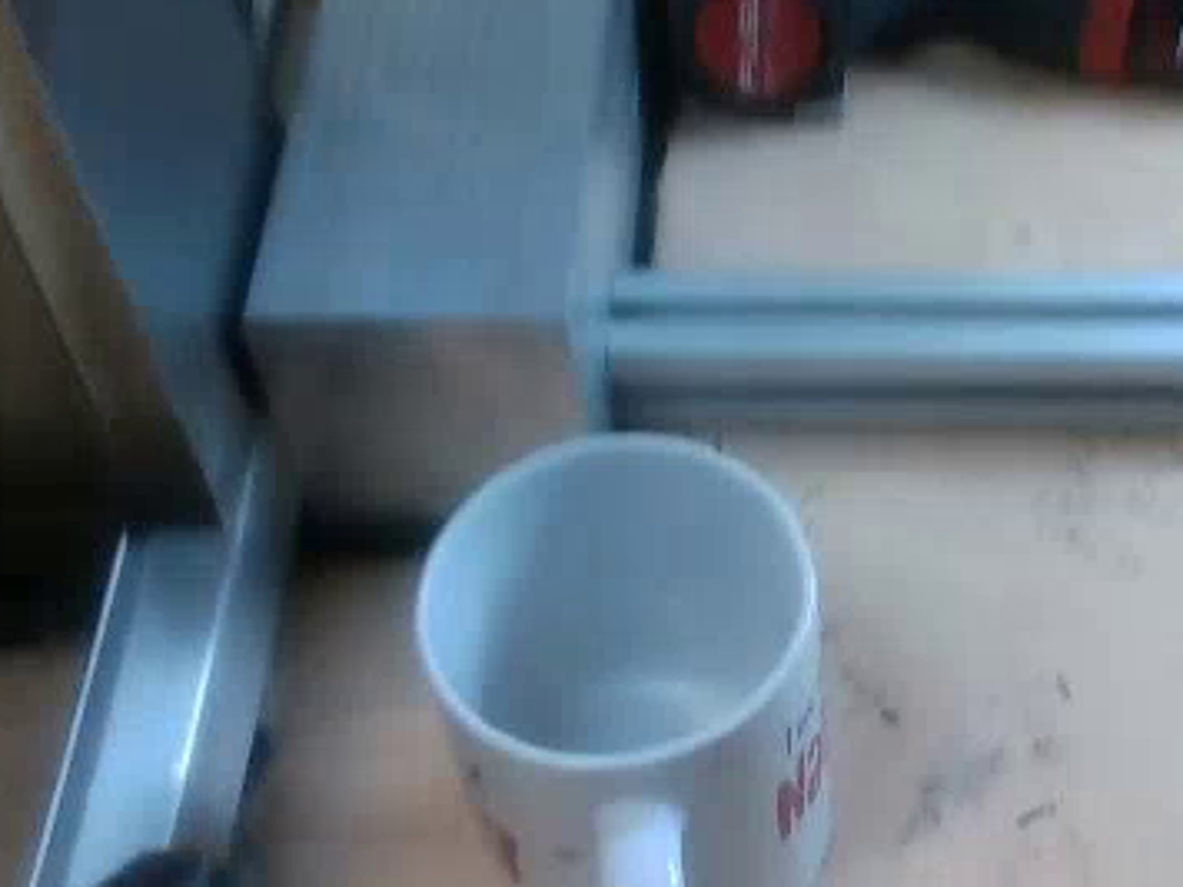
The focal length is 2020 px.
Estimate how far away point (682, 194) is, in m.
0.617
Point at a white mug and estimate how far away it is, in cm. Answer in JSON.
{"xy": [626, 689], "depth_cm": 47.8}
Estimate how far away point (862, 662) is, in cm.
51.3
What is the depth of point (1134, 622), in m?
0.517
